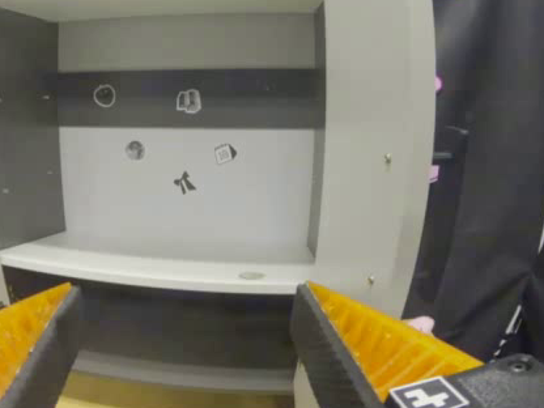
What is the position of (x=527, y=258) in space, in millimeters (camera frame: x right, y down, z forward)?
(809, 229, 1135)

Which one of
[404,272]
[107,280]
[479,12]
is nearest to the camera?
[404,272]

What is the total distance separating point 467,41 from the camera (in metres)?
0.959

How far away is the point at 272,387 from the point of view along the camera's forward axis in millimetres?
667

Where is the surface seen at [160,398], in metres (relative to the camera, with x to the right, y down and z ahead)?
(-0.196, 0.453, 0.742)

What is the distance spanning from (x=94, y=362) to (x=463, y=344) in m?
1.144

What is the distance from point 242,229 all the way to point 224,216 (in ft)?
0.163

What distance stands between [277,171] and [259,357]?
410 mm

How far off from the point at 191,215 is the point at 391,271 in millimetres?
637

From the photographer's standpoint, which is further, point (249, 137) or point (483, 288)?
point (483, 288)

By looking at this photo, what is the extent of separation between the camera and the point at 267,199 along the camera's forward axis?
2.781 ft

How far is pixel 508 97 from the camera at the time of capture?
100.2 cm

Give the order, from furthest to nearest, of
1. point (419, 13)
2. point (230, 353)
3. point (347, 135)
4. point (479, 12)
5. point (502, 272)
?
point (502, 272) > point (479, 12) > point (230, 353) > point (347, 135) > point (419, 13)

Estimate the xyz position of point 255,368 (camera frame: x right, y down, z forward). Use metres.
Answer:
(-0.015, 0.343, 0.718)

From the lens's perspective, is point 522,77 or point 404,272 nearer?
point 404,272

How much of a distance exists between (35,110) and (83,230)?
1.065 ft

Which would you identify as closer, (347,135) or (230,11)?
(347,135)

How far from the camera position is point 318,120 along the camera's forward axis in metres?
0.700

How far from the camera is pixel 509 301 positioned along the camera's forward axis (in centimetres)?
118.8

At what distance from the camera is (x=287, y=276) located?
62.4cm

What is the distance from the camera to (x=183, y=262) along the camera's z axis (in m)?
0.681

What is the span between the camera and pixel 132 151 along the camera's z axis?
2.614ft

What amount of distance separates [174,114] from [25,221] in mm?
369
